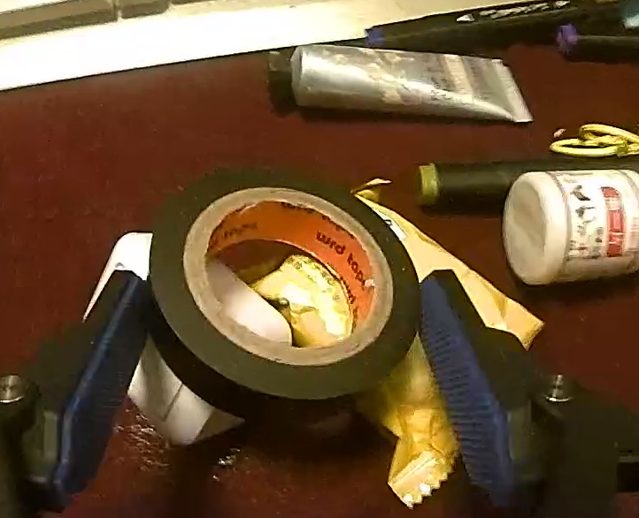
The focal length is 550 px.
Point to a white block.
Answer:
(167, 382)

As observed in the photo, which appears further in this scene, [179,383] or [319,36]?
[319,36]

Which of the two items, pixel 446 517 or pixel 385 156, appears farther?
pixel 385 156

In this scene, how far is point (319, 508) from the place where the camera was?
141mm

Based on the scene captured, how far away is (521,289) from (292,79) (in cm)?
11.0

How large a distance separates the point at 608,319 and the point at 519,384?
0.341ft

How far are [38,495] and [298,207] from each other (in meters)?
0.086

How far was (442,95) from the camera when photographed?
19.7 centimetres

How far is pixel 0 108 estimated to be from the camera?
0.198 m

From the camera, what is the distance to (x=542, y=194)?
151 mm

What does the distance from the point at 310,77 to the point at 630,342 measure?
0.148m

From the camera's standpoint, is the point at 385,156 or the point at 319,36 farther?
the point at 319,36

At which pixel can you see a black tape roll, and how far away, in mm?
(284, 285), 139 mm

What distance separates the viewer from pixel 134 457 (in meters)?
0.144

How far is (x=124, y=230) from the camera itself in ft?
0.583

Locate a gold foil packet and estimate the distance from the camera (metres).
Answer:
[415, 408], 0.133 metres

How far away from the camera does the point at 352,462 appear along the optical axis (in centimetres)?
14.7

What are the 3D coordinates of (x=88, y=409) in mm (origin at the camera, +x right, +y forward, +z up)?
(-36, 82, -26)

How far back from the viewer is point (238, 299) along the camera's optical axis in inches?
5.04

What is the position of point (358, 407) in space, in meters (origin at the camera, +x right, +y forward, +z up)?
(0.010, 0.136, -0.038)
